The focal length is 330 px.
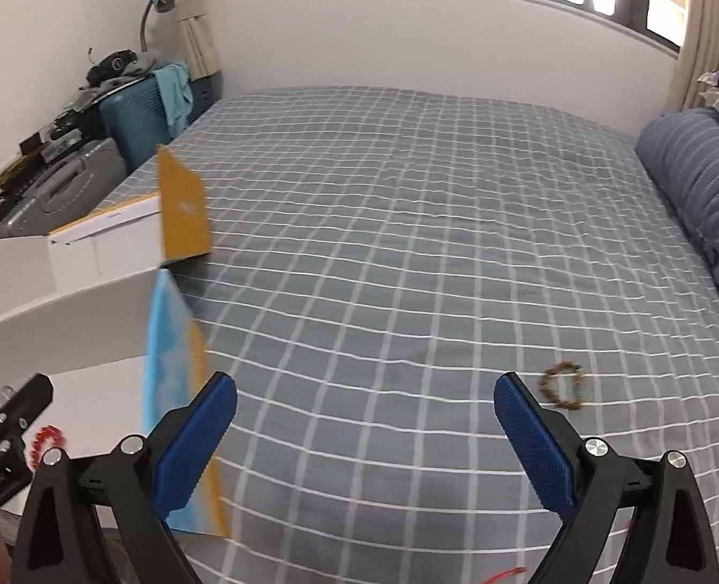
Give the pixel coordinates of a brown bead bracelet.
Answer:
(564, 385)

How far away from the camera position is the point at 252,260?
45.5cm

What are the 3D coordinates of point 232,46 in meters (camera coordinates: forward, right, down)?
(0.893, -0.474, -0.893)

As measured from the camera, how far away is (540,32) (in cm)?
64.3

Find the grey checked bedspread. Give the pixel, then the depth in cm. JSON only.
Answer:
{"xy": [414, 260], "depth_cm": 44.4}

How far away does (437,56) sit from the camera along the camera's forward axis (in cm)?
80.8

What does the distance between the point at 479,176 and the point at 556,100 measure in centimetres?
55.8

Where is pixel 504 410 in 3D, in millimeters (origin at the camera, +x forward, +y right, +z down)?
(100, 49, 41)

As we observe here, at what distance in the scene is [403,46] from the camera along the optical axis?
81.1 centimetres

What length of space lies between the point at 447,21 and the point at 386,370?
1000 mm

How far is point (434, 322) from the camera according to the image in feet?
1.20

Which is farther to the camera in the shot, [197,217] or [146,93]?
[146,93]

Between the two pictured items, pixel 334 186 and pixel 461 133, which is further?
pixel 461 133

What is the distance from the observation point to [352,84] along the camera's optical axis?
0.94 m

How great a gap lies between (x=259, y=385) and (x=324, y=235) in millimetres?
258

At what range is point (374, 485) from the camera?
24.2 cm

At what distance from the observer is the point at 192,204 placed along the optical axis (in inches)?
15.15

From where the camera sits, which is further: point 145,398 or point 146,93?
point 146,93

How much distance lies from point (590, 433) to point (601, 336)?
14.0 centimetres
